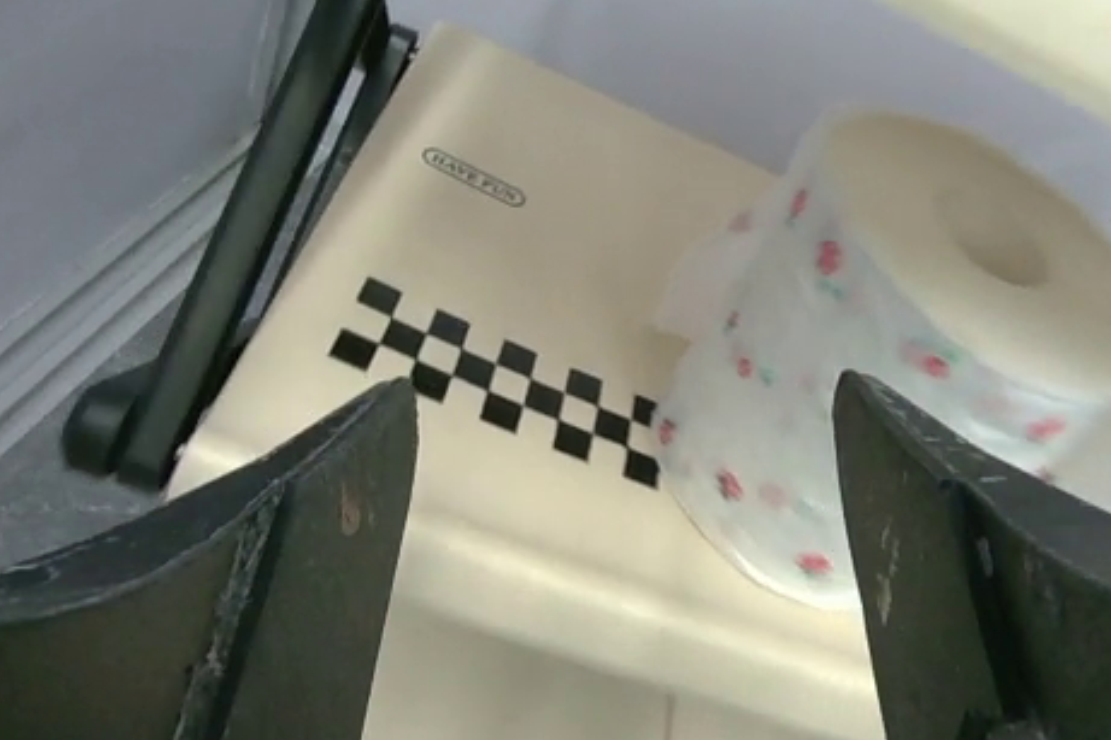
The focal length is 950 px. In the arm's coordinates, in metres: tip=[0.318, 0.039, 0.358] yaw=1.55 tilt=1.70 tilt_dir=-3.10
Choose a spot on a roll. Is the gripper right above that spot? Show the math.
Roll: at (919, 261)
Spot straight below the gripper: (410, 711)
Gap right in the image ≈ 0.081 m
Gap up in the image ≈ 0.079 m
Image right, in the arm's axes = (cos(yaw), sin(yaw)) = (cos(1.55), sin(1.55)) = (0.021, 1.000)
Image up, in the arm's axes = (-sin(yaw), cos(yaw)) = (-1.000, 0.021)
Move = gap right * image right + gap up * image up = 0.081 * (0.021, 1.000) + 0.079 * (-1.000, 0.021) = (-0.077, 0.083) m
New position = tip + move = (0.318, 0.039) + (-0.077, 0.083) = (0.241, 0.122) m
Distance to move = sqrt((-0.077)^2 + 0.083^2) = 0.113 m
Lined up (within 0.02 m)? 0.113 >= 0.02, so no
